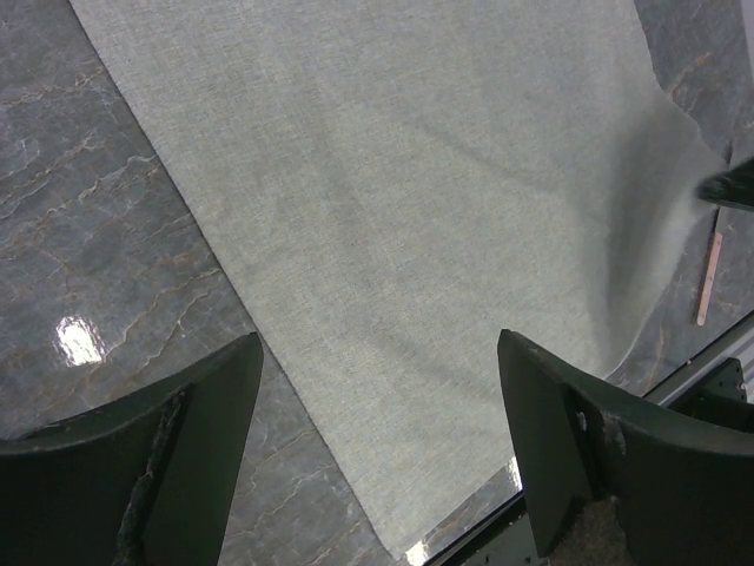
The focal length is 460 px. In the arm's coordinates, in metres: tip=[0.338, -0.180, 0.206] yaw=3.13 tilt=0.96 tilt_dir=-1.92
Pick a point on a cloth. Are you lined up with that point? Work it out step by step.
Cloth: at (412, 179)
Spot straight below the gripper: (264, 312)
Error right in the picture ≈ 0.118 m
Error up in the picture ≈ 0.103 m
Picture right, in the arm's axes = (cos(yaw), sin(yaw)) = (cos(3.13), sin(3.13)) = (-1.000, 0.012)
Picture up, in the arm's axes = (-sin(yaw), cos(yaw)) = (-0.012, -1.000)
Move = error right · picture right + error up · picture up = 0.118 · (-1.000, 0.012) + 0.103 · (-0.012, -1.000) = (-0.119, -0.102) m
New position = tip + move = (0.338, -0.180) + (-0.119, -0.102) = (0.219, -0.282) m
Length of the move = √((-0.119)² + (-0.102)²) = 0.157 m
Lined up (within 0.02 m)? 0.157 ≥ 0.02, so no
